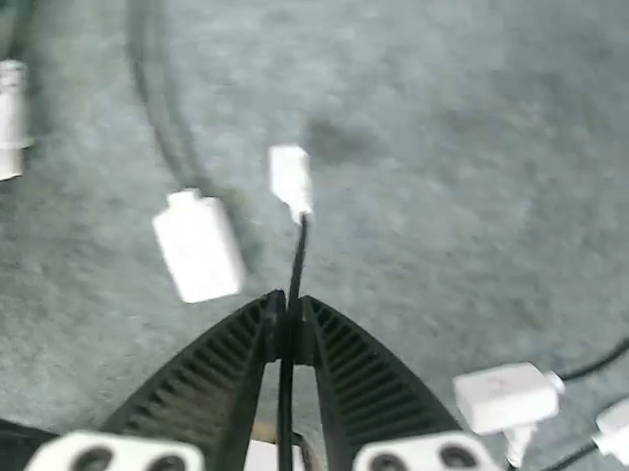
**Is the spot at (557, 176) less than 11 centimetres from the camera? Reply YES or NO.**
NO

**Depth to the spot at (310, 149), please. (Unit: cm)**
Its depth is about 23.3 centimetres.

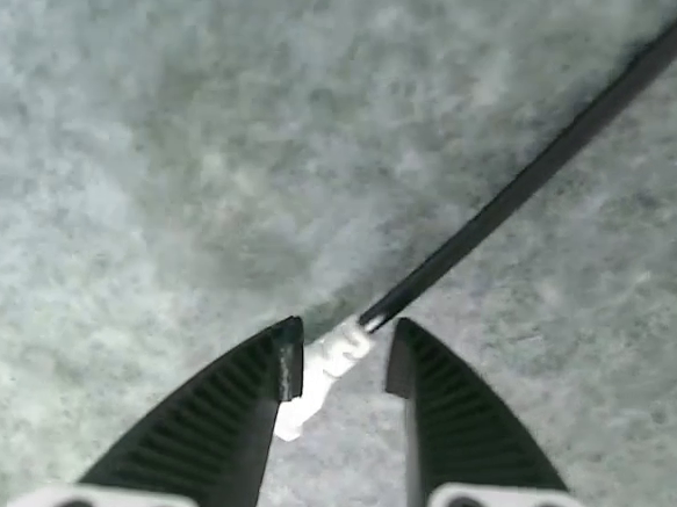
**Is the spot at (482, 435) less than 20 centimetres from the camera? Reply YES or NO.**
YES

**Depth to the spot at (11, 441), please. (Unit: cm)**
Its depth is about 17.4 centimetres.

